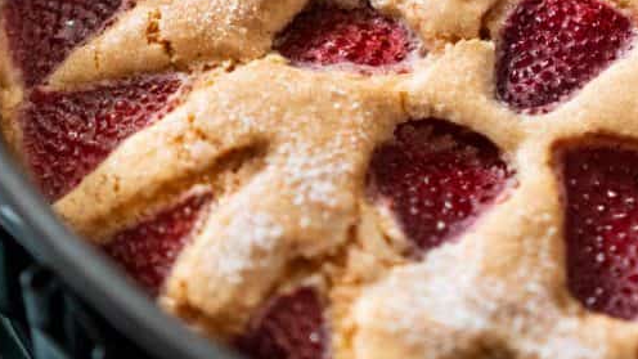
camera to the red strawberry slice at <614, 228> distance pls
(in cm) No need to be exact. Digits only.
36

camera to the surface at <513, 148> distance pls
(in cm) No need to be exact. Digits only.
37

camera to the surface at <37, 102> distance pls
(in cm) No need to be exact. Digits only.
38

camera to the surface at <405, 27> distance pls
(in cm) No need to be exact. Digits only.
38

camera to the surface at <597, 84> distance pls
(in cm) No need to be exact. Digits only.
37

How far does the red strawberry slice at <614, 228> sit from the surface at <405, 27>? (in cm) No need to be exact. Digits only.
5

